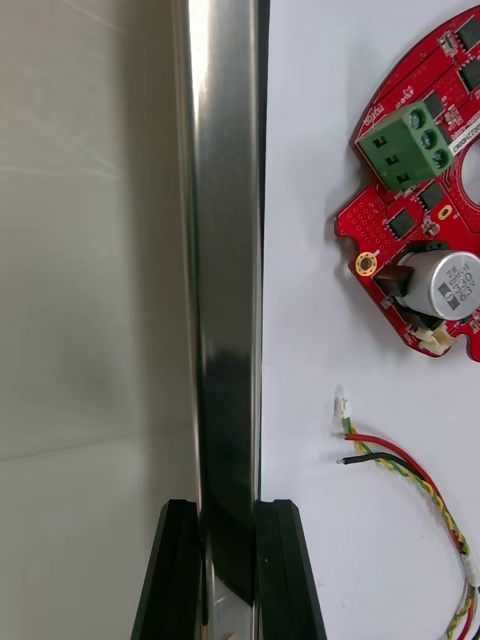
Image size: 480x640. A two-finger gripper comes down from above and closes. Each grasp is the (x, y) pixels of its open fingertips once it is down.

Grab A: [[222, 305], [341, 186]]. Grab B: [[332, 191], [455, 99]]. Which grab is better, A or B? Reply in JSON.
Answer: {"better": "B", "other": "misses"}

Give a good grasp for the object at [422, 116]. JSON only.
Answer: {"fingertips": [[351, 189], [444, 112]]}

